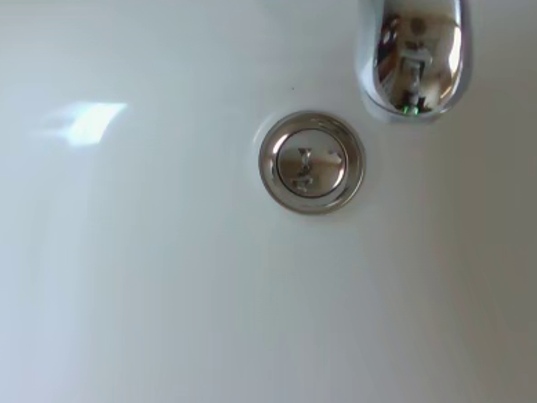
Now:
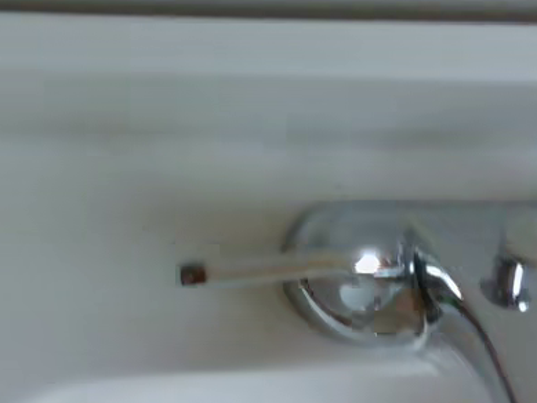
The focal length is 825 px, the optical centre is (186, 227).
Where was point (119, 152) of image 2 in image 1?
out of view
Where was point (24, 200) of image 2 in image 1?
out of view
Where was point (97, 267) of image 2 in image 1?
out of view
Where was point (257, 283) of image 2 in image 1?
out of view
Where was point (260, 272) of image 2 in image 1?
out of view
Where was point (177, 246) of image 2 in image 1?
out of view
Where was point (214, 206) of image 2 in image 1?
out of view
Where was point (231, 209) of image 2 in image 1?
out of view
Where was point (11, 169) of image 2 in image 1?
out of view
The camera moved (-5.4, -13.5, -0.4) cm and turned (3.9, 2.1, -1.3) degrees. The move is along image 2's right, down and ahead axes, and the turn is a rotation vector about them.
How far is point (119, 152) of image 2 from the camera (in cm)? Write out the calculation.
In image 1: out of view, so can't triangulate
Estimated depth ≈ 32.7 cm
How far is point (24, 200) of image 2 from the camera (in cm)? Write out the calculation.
In image 1: out of view, so can't triangulate
Estimated depth ≈ 32.6 cm
